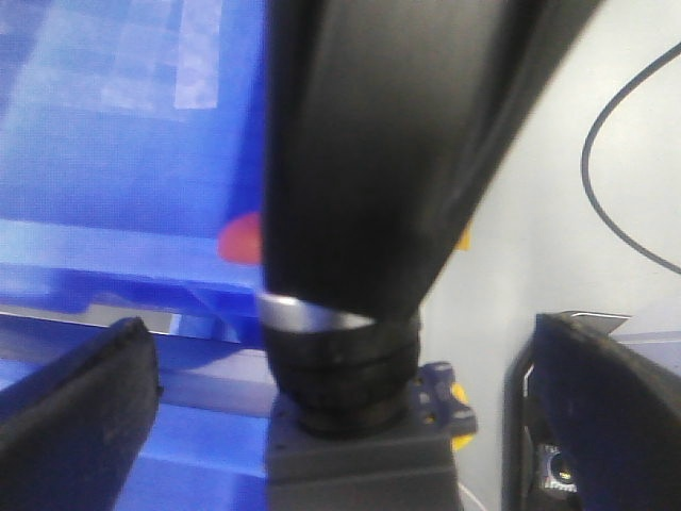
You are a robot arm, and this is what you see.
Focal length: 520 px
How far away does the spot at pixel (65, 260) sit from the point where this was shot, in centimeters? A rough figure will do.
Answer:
17 cm.
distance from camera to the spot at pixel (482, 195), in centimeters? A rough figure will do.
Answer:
8 cm.
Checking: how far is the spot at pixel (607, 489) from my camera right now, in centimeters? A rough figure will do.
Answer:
8 cm.
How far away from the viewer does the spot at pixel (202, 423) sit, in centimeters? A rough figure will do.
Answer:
16 cm.
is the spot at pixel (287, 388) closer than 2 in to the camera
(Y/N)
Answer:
N.
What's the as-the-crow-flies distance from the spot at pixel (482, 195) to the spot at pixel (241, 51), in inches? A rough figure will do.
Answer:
14 in.
